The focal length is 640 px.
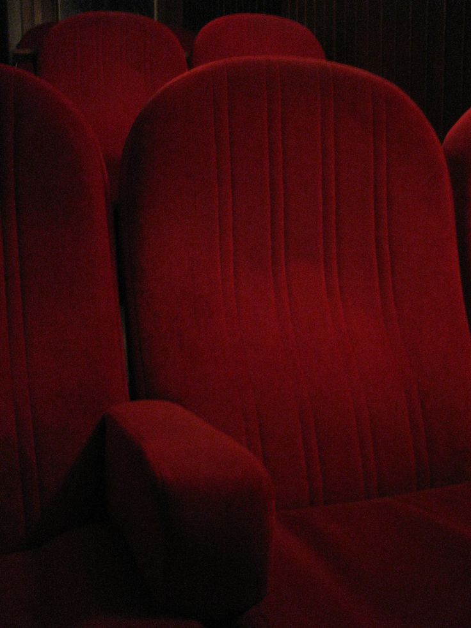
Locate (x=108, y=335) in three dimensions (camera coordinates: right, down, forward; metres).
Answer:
(-0.11, 0.02, 0.56)

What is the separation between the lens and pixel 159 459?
38 cm

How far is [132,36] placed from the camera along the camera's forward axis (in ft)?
4.30

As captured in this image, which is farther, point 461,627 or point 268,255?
point 268,255

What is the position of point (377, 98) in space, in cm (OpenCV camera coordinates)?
(15, -23, 69)

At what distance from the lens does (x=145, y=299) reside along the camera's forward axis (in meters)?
0.58

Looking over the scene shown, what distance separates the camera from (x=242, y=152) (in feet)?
2.10

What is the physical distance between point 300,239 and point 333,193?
65 millimetres

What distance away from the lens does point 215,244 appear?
24.4 inches

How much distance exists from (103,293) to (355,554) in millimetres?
299

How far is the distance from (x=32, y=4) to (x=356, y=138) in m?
2.81

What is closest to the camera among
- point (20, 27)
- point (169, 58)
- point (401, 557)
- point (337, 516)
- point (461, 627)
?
point (461, 627)

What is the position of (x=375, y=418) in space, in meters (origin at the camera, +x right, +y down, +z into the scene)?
(0.14, 0.10, 0.63)

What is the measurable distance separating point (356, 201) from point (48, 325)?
0.34 metres

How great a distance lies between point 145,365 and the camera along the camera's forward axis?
572mm

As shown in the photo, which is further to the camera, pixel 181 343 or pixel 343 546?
pixel 181 343

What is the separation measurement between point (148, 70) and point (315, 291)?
86cm

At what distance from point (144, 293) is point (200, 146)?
0.16 metres

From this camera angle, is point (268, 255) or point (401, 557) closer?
point (401, 557)

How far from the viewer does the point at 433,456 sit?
64cm

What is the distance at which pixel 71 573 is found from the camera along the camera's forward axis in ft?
1.44

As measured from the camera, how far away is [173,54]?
1338mm

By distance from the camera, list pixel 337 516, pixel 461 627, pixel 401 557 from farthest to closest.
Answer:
pixel 337 516 > pixel 401 557 > pixel 461 627
